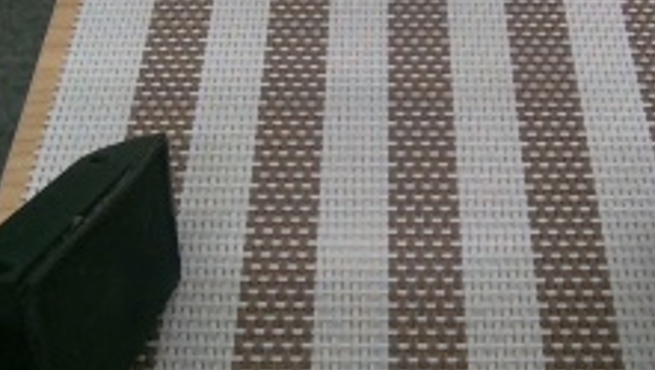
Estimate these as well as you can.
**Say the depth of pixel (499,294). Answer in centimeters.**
9.7 centimeters

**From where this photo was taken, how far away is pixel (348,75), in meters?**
0.116 meters

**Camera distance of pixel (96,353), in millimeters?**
71 millimeters

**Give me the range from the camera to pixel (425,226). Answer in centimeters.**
10.3 centimeters

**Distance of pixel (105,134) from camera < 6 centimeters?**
no

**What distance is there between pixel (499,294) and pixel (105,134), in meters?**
0.071 meters

